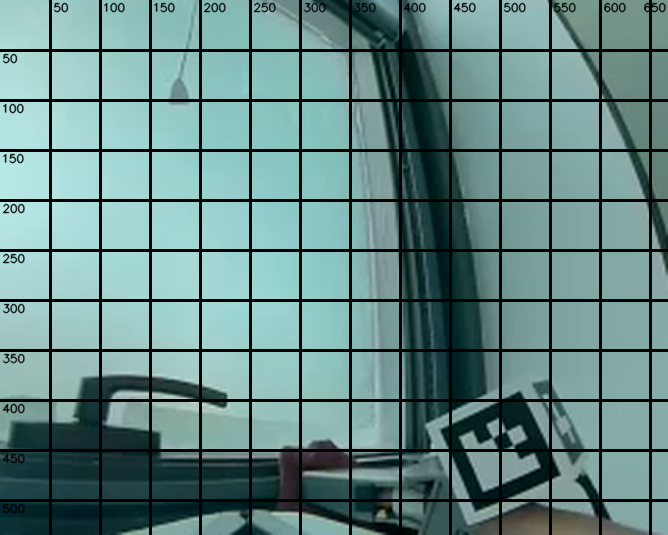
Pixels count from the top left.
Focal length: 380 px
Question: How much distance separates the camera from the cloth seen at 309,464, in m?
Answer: 0.287

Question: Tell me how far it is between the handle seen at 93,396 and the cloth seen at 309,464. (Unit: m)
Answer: 0.184

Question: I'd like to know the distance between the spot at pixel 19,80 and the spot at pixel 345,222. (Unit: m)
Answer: 0.458

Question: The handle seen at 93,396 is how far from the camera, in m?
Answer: 0.245

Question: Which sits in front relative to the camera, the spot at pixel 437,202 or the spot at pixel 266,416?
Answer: spot at pixel 266,416

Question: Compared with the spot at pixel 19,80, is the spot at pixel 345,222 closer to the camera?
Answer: No

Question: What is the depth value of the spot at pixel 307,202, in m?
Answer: 0.543

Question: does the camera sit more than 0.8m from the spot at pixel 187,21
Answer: No

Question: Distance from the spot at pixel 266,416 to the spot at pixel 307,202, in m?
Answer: 0.295

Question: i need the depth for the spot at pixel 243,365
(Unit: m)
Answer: 0.394

